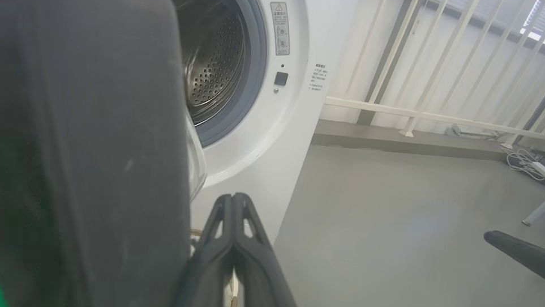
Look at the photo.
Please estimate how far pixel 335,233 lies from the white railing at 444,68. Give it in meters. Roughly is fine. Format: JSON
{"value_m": 1.1}
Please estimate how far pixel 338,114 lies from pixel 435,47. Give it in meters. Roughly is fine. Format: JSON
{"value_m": 0.5}
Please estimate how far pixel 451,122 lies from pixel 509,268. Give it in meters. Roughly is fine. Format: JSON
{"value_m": 0.9}
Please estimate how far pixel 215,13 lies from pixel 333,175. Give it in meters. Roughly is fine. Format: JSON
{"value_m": 0.8}
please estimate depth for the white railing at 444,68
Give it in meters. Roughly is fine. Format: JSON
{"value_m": 1.4}
